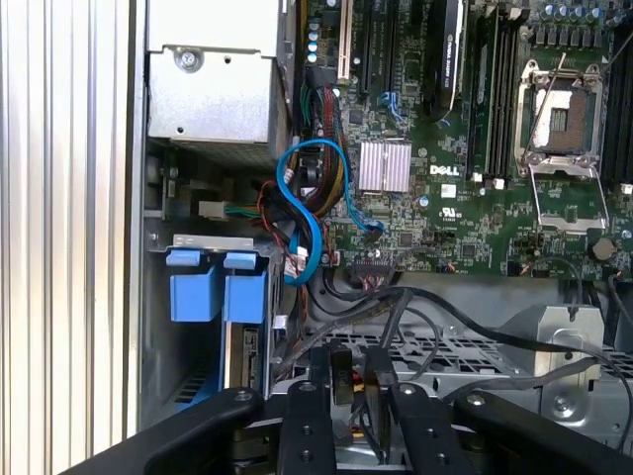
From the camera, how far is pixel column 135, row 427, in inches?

~8.3 inches.

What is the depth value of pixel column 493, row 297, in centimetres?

~36.9 centimetres.

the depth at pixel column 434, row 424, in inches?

~3.5 inches.

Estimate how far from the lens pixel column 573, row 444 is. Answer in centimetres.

~8.4 centimetres.

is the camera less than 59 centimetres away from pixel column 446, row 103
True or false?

True.

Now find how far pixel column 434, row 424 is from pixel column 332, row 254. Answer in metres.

~0.261 metres.

